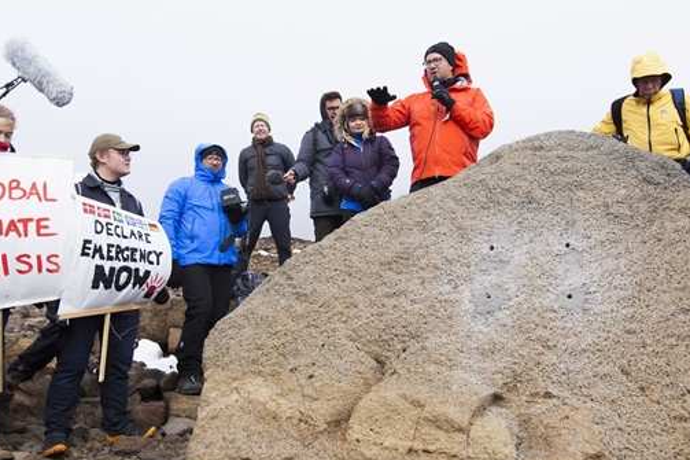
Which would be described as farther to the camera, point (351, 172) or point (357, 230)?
point (351, 172)

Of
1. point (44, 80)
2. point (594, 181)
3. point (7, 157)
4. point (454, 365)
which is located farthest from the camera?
point (44, 80)

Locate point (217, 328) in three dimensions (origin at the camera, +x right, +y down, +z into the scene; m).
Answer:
(-0.67, 0.52, 3.43)

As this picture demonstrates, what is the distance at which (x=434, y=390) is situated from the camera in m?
2.83

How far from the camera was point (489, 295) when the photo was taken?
3.13 m

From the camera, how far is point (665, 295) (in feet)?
9.69

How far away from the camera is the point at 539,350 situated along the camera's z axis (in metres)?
2.89

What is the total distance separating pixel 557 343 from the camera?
289 centimetres

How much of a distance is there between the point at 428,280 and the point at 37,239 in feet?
8.73

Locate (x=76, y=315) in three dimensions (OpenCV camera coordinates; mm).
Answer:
(-1808, 571, 4398)

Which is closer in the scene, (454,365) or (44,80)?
(454,365)

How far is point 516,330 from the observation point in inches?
117

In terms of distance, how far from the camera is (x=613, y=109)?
5.16m

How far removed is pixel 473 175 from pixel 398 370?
135 cm

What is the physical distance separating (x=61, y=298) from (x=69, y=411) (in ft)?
2.60

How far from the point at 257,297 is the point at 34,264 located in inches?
68.6

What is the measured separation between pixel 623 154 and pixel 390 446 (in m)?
2.11

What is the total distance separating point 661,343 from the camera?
2799 mm

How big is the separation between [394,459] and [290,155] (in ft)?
16.4

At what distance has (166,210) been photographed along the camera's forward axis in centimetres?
566

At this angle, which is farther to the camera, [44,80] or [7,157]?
[44,80]

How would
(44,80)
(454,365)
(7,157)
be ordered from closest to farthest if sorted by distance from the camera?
(454,365)
(7,157)
(44,80)

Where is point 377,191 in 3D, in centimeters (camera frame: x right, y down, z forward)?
(29, -35, 583)
